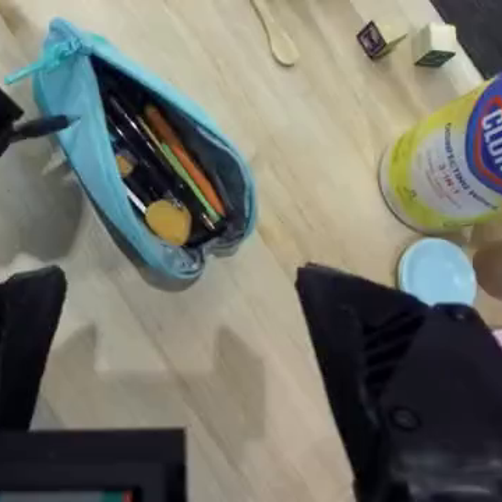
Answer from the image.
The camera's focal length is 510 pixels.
When you look at this picture and think about how far things are from the camera, which would you say is nearer, the turquoise pencil pouch at column 142, row 166 or the wooden spoon at column 275, row 32?
A. the wooden spoon B. the turquoise pencil pouch
=> B. the turquoise pencil pouch
When you look at this picture and think about how far things are from the camera, which would you say is nearer, the yellow Clorox tub at column 485, row 147 or the small round light-blue lid at column 437, row 269?
A. the yellow Clorox tub B. the small round light-blue lid
=> A. the yellow Clorox tub
The turquoise pencil pouch at column 142, row 166 — how long is it?
A. 43 centimetres B. 85 centimetres C. 22 centimetres
=> C. 22 centimetres
width of the turquoise pencil pouch at column 142, row 166?
A. 46 centimetres B. 10 centimetres C. 22 centimetres D. 96 centimetres
=> B. 10 centimetres
